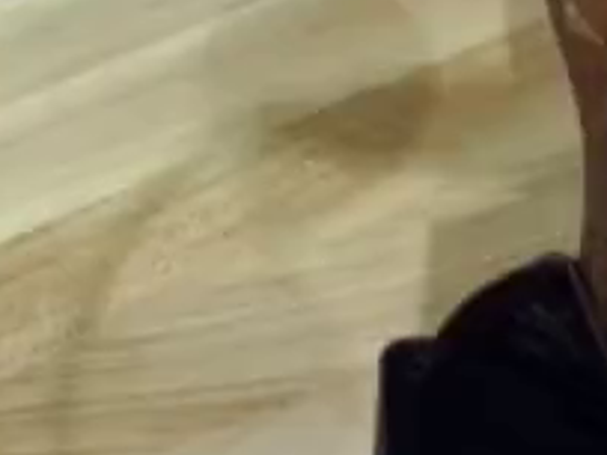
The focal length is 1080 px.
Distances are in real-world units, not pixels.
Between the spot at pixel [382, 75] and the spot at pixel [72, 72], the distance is 115 mm.
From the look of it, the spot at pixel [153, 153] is 398 mm from the camera.
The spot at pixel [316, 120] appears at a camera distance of 391 mm.
